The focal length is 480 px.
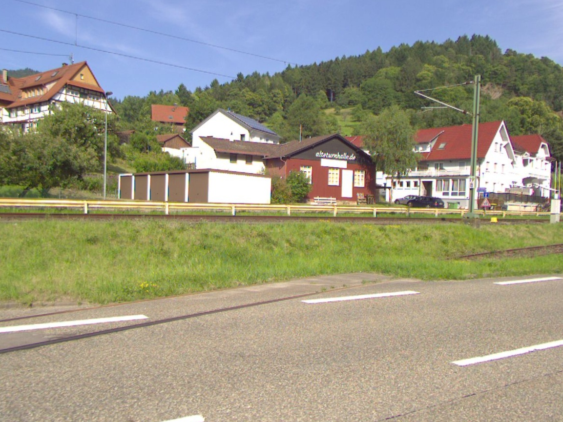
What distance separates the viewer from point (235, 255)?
12.4 metres

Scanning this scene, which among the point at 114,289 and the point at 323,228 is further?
the point at 323,228

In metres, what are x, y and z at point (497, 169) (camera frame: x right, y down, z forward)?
(29.80, -5.56, 70.82)

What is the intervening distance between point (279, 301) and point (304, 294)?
3.28ft

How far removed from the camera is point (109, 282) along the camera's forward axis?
825cm

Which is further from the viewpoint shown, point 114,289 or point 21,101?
point 21,101

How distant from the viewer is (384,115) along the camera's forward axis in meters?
55.8

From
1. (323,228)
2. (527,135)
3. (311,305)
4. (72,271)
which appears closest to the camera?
(311,305)

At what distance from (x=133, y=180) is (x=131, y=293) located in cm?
3573

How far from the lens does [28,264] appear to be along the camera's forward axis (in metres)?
8.78

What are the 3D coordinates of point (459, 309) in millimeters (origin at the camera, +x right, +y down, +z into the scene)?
(2943, 1585, 8419)

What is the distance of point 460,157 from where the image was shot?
68096mm

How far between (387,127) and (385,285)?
47.0 meters

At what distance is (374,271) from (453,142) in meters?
61.8

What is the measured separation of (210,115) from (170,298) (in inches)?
2464

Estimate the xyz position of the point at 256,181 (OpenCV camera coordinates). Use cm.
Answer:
(-201, -213, 3670)

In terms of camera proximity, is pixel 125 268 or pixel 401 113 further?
pixel 401 113

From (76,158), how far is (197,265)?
23.3m

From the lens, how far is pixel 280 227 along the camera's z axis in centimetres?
1610

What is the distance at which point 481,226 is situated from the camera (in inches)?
1080

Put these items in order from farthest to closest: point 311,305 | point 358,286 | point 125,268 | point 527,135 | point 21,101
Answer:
point 527,135, point 21,101, point 358,286, point 125,268, point 311,305

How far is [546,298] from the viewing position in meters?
9.87

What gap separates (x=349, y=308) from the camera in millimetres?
8072
